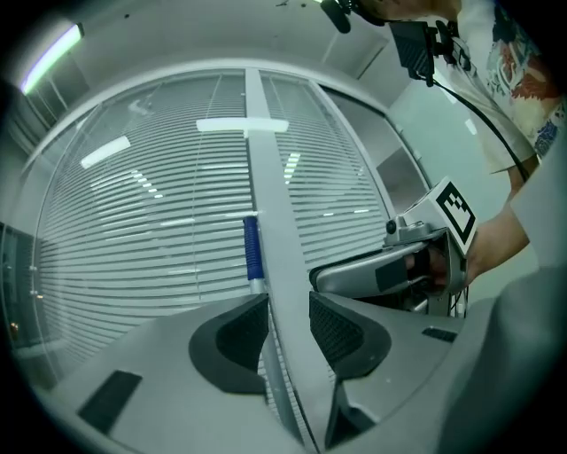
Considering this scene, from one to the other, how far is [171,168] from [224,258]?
11.98 inches

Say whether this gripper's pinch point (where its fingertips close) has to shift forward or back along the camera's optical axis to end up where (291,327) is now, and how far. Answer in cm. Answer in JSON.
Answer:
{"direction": "forward", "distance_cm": 14.9}

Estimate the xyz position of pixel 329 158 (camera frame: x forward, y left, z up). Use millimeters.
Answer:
(452, -154, 254)

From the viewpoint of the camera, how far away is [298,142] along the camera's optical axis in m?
0.434

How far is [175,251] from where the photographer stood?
0.796 ft

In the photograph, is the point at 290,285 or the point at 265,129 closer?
the point at 290,285

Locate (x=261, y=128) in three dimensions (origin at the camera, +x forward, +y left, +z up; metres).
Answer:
(0.407, 0.091, 0.351)

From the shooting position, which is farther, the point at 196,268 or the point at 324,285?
the point at 196,268

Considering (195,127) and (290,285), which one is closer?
(290,285)

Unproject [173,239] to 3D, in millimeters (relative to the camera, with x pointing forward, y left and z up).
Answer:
(247, 258, -30)

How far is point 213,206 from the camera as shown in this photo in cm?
29.5

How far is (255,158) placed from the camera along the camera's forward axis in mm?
361

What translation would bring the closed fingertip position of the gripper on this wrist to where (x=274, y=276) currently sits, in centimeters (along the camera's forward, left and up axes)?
(17.4, 3.7, -5.6)

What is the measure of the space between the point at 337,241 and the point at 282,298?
0.685 feet

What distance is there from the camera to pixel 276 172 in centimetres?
36.5

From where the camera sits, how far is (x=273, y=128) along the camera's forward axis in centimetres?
42.6

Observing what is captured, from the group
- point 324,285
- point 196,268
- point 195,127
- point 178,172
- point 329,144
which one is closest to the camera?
point 324,285

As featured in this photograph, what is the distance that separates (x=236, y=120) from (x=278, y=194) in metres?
0.352

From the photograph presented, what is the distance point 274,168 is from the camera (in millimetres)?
368

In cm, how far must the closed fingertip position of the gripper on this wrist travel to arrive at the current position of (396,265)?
8.3

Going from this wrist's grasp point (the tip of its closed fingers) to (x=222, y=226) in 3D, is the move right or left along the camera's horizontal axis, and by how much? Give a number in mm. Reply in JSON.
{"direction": "left", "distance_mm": 156}

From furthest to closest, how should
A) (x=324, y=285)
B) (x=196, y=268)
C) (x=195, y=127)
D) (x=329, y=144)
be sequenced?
1. (x=329, y=144)
2. (x=195, y=127)
3. (x=196, y=268)
4. (x=324, y=285)

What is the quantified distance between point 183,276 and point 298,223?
294 mm

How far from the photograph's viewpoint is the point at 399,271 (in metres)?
0.081

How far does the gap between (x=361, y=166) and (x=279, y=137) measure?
355 millimetres

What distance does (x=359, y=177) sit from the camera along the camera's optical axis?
0.470 meters

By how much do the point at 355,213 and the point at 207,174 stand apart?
0.456 m
